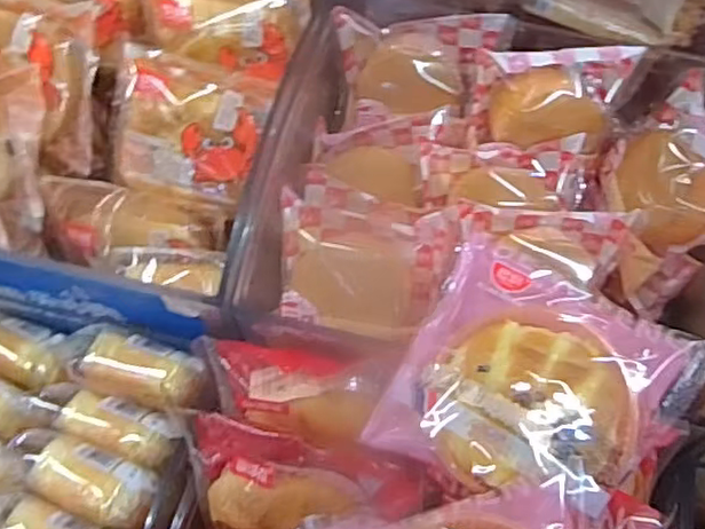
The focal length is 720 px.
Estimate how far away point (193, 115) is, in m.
0.504
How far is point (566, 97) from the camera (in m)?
0.484
